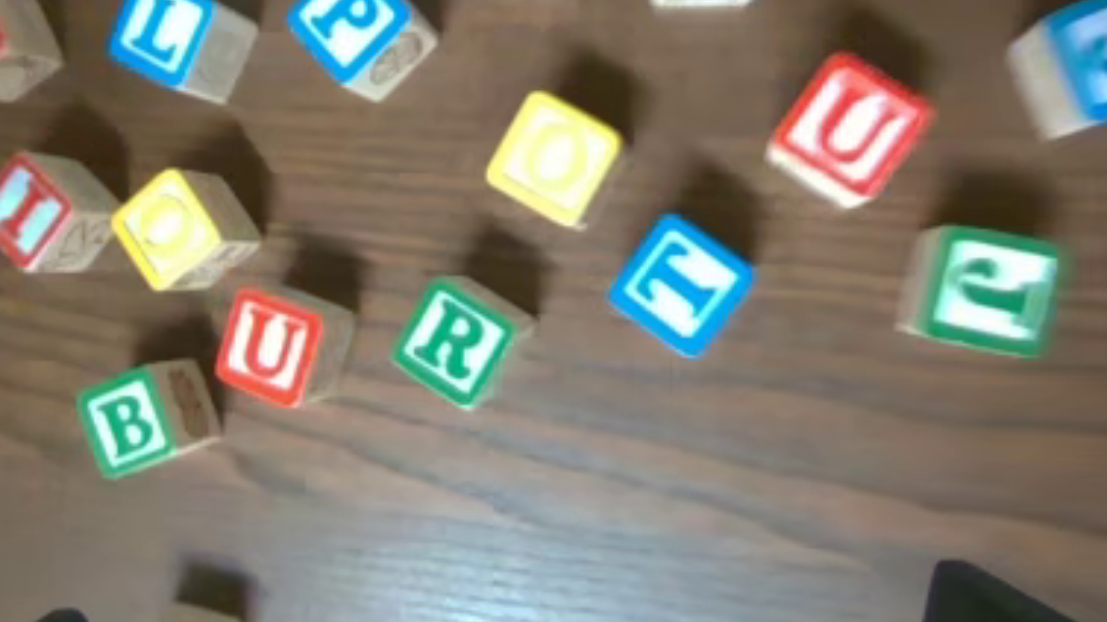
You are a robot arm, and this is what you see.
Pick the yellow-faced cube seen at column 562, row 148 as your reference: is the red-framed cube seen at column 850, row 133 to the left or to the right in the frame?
Right
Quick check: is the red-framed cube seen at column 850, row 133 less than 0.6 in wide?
No
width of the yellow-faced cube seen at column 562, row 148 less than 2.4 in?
Yes
